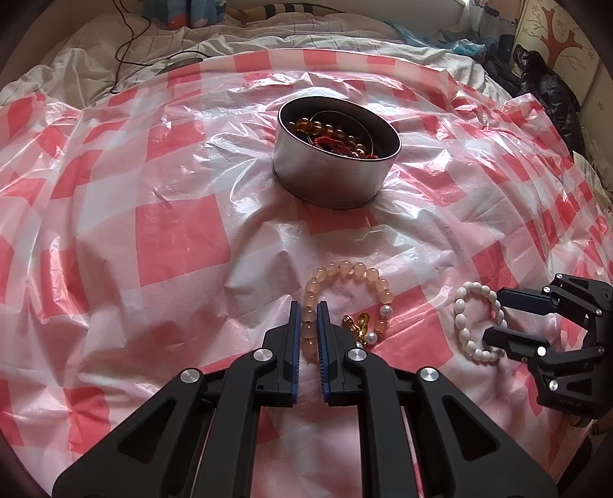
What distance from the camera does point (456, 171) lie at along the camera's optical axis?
20.2 centimetres

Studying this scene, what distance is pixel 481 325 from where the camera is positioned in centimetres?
12.6

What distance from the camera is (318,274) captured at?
0.450ft

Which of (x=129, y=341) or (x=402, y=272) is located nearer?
(x=129, y=341)

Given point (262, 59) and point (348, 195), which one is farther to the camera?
point (262, 59)

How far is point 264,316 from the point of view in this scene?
123mm

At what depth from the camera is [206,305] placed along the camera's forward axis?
0.117 metres

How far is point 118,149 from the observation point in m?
0.157

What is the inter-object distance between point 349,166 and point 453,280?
0.108 metres

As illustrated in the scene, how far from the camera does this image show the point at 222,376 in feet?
0.242

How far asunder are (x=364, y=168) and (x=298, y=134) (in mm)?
65

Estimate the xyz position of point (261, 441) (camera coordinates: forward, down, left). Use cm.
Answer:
(8.6, 9.4, 2.1)

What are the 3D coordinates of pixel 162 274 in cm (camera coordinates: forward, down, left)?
(11.3, 1.4, 7.8)

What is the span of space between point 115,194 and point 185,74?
0.286 meters

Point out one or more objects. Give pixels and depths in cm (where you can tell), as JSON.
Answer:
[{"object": "round metal tin", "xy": [332, 180], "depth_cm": 15.4}, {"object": "pink bead bracelet", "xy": [359, 270]}, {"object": "red-and-white checked plastic sheet", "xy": [173, 244], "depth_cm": 12.1}, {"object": "black cable", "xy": [127, 46]}, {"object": "white bracelet", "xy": [460, 310]}]

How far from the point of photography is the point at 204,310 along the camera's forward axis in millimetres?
116

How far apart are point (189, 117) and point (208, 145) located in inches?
2.69
